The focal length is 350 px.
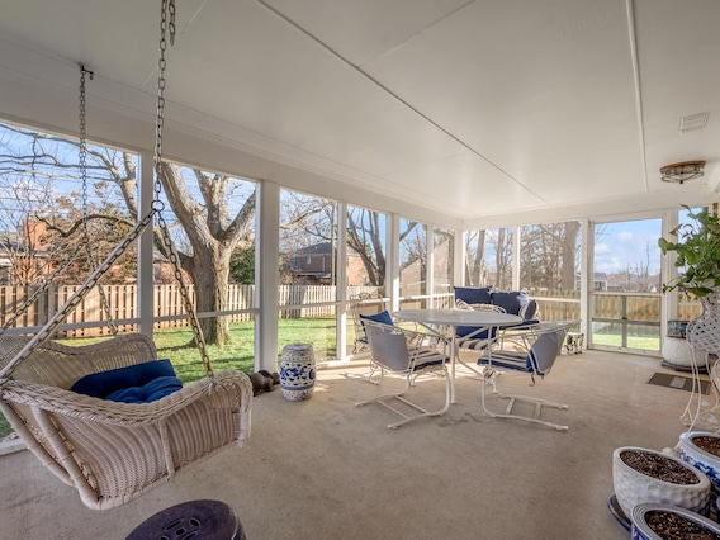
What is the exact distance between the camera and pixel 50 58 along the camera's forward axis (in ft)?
7.05

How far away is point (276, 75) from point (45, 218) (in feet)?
6.54

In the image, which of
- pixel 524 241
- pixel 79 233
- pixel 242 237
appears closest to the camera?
pixel 79 233

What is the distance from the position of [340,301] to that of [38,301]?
9.52 feet

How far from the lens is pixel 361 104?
8.70 feet

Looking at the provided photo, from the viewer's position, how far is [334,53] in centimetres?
205

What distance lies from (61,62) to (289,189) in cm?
215

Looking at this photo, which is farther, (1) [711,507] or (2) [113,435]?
(1) [711,507]

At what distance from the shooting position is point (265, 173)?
12.2 feet

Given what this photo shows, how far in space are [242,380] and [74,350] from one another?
4.13 feet

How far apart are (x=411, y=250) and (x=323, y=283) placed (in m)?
2.02

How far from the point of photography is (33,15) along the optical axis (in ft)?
5.86

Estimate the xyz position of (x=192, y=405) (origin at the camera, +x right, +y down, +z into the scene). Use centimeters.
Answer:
(-60, 48, 126)

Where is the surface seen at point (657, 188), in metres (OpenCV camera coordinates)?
(4.20, -1.15, 4.93)

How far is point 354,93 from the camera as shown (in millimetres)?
2487

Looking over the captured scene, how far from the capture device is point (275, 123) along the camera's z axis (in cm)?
303

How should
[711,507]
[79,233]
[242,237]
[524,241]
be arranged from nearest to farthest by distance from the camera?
[711,507]
[79,233]
[242,237]
[524,241]

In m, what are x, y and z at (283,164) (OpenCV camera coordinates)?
(-0.84, -1.16, 3.88)

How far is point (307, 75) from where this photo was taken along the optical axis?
2.27m

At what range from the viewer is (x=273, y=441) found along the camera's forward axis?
2.48m

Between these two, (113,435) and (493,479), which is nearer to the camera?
(113,435)

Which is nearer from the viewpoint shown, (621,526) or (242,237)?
(621,526)

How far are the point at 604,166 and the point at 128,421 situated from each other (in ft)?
15.9
